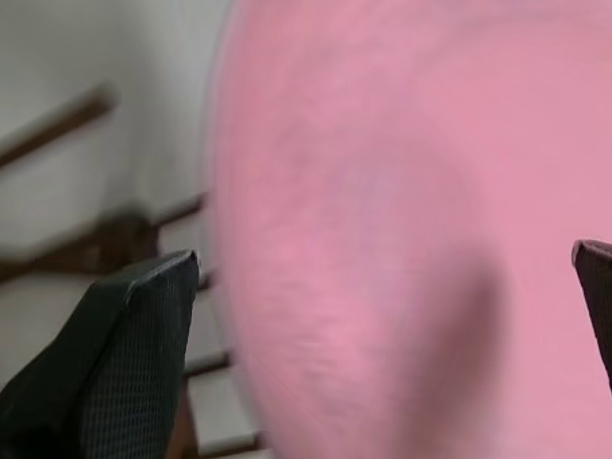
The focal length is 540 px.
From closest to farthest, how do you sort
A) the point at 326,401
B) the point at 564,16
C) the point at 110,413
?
1. the point at 110,413
2. the point at 326,401
3. the point at 564,16

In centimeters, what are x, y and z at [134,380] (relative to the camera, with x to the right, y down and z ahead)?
(-2.3, 2.0, 7.2)

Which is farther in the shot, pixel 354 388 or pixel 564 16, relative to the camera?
pixel 564 16

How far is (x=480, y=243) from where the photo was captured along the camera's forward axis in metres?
0.123

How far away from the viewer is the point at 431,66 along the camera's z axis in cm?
13.1

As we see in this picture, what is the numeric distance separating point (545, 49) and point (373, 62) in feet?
0.178

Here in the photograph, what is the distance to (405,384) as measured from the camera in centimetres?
11.1

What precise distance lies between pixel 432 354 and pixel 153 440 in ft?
0.203

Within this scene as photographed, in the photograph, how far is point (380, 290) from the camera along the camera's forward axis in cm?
11.3

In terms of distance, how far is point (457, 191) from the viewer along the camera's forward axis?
4.93 inches

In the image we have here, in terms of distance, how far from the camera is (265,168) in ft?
0.352

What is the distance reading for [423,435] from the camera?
109 mm

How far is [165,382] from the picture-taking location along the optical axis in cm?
8.3

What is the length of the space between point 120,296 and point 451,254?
75mm

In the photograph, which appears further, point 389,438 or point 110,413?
point 389,438

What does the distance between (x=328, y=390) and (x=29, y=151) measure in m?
0.128

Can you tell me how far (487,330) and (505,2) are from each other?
8.9 cm

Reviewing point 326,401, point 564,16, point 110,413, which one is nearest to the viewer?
point 110,413

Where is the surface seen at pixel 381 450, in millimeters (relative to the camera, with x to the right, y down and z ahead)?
(15, 44, 104)

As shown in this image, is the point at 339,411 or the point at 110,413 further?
the point at 339,411

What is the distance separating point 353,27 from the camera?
0.123 meters

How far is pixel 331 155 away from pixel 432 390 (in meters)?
0.055

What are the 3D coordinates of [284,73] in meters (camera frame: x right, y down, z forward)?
(-0.004, -0.033, 0.112)
